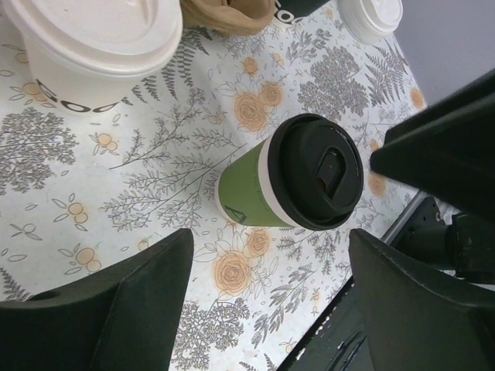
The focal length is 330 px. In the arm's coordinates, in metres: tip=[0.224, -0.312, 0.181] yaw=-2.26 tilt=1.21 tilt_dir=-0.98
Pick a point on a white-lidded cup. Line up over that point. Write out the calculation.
White-lidded cup: at (100, 42)
Going straight down, the gripper lands at: (153, 249)
Gap right in the image ≈ -0.072 m
Gap up in the image ≈ 0.096 m
Image right, in the arm's axes = (cos(yaw), sin(yaw)) = (cos(-2.26), sin(-2.26)) = (-0.636, -0.772)
Image up, in the arm's axes = (-sin(yaw), cos(yaw)) = (0.772, -0.636)
Move = gap right × image right + gap up × image up = -0.072 × (-0.636, -0.772) + 0.096 × (0.772, -0.636) = (0.120, -0.005) m
Goal = tip + move = (0.224, -0.312) + (0.120, -0.005) = (0.344, -0.317) m
Length of the move = √(0.120² + (-0.005)²) = 0.120 m
Lined up before moving (within 0.02 m)? 0.120 ≥ 0.02, so no
